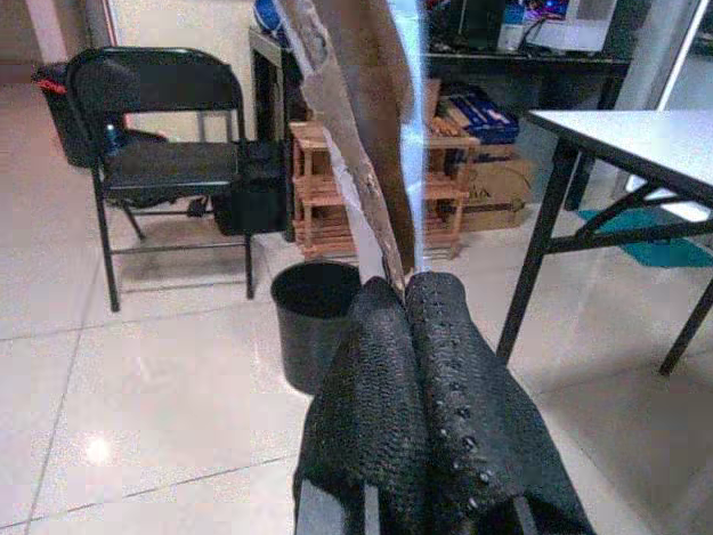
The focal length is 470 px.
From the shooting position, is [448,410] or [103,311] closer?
[448,410]

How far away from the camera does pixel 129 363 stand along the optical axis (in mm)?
1104

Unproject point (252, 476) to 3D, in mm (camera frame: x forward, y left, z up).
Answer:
(885, 197, -398)

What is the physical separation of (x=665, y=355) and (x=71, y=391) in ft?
4.880

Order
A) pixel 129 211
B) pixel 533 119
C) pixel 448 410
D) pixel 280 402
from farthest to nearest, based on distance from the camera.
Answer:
pixel 129 211
pixel 280 402
pixel 533 119
pixel 448 410

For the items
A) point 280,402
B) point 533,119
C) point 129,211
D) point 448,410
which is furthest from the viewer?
point 129,211

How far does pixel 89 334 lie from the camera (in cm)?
118.1

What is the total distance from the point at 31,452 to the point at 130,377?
0.227m

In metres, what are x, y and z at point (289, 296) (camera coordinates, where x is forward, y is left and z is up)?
(1.088, 0.156, -0.067)

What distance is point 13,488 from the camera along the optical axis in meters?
0.842

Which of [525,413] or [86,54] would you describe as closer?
[525,413]

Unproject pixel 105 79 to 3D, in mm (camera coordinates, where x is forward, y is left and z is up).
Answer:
(1061, 574, 430)

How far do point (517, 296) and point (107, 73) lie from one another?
1.019m

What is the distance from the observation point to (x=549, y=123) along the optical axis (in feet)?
2.458

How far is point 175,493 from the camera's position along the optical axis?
850 millimetres

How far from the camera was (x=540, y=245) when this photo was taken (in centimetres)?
81.9

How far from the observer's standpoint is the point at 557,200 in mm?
780

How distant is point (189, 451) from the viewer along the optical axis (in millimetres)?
922

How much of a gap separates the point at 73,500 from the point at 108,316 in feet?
1.741

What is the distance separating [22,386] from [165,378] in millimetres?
302

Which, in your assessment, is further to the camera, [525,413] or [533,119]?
[533,119]

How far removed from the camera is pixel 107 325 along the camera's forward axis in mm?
1215
